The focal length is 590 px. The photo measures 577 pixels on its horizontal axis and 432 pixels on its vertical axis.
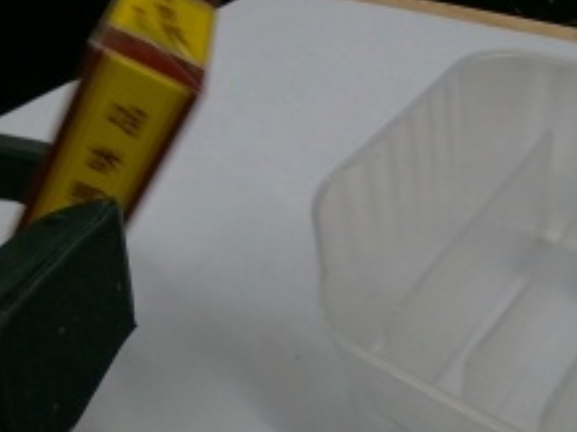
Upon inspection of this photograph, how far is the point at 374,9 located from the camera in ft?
1.746

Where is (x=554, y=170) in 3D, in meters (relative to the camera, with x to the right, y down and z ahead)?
(0.120, -0.021, 0.252)

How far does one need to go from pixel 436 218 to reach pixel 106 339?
0.196m

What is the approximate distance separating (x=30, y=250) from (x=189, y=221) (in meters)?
0.266

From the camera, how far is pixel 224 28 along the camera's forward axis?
55.6 cm

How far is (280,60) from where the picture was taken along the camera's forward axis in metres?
0.483

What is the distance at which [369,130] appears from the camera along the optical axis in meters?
0.382

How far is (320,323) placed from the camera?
26.8 cm

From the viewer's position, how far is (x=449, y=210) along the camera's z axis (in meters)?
0.265

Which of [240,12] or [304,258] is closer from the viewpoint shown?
[304,258]

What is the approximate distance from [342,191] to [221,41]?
0.368 metres

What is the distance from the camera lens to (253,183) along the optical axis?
35.7cm

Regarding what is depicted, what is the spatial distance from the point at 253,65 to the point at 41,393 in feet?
1.430

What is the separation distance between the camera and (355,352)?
0.192m

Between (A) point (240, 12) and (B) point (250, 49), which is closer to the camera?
(B) point (250, 49)

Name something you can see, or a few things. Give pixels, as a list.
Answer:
- box (127,89)

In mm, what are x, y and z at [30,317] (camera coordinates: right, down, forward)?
(-29, 11, 68)

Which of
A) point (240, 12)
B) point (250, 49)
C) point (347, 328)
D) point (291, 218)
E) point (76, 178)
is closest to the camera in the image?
point (76, 178)
